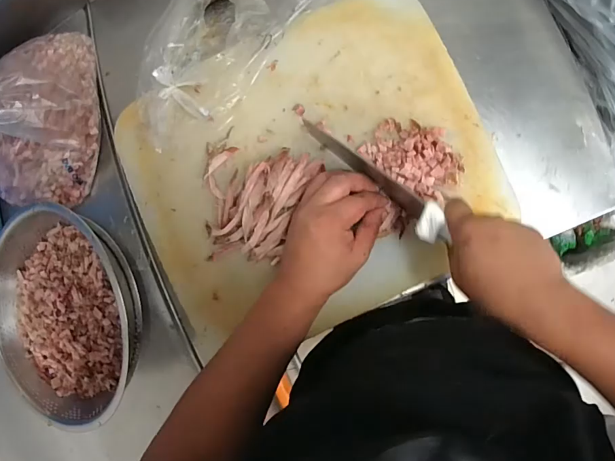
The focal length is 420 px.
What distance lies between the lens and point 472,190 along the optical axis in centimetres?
42.3

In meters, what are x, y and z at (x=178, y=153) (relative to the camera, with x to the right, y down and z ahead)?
(-0.147, -0.090, 0.454)

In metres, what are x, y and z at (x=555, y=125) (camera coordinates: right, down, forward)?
(0.298, -0.143, 0.444)

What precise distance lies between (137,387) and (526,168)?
1.853 ft

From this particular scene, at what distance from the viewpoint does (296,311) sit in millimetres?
370

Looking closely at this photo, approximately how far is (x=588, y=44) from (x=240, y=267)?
0.511m

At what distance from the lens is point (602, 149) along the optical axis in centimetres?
43.8

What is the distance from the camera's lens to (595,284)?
116.9cm

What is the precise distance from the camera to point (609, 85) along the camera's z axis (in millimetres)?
407

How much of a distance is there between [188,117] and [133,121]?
7.6cm

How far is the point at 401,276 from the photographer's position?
17.17 inches

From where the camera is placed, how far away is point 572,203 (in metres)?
0.433

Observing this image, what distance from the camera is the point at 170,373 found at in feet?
1.633

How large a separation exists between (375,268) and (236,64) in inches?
10.94

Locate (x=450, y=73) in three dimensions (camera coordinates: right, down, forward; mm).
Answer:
(150, -182, 428)

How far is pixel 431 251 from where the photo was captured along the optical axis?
1.448 feet
